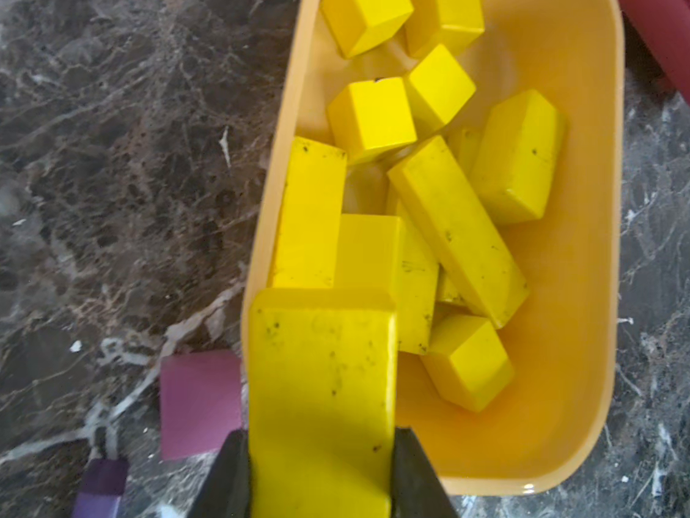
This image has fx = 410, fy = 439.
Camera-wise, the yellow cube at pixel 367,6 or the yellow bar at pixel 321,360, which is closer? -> yellow bar
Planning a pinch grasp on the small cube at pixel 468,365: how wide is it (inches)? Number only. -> 1.5
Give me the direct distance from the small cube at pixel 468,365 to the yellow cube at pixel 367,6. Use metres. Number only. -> 0.166
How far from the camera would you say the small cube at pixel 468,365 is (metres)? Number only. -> 0.193
